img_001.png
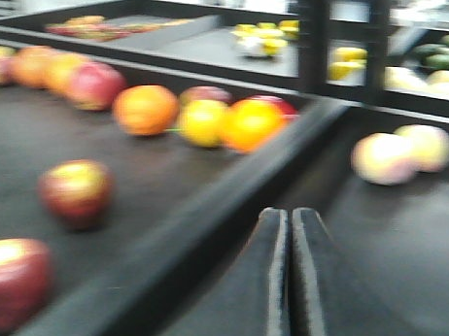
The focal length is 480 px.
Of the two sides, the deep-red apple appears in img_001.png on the left.
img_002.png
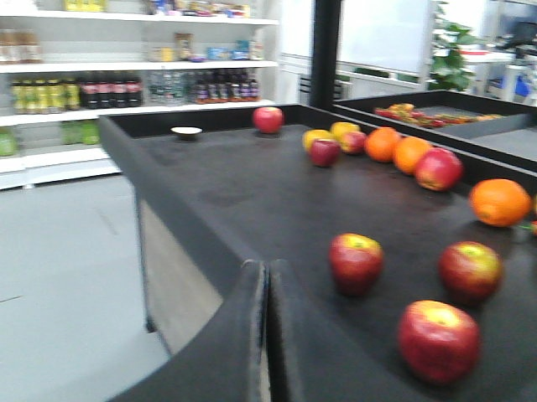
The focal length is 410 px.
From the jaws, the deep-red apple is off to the right as seen in the photo.
